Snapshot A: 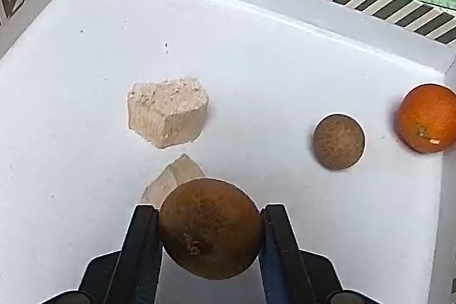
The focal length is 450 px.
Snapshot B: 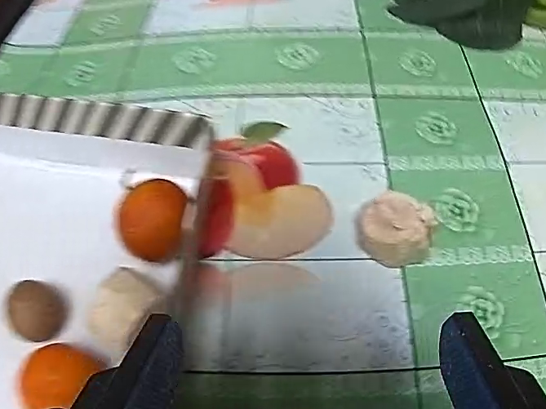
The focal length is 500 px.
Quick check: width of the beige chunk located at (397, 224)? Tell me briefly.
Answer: About 3.0 cm across.
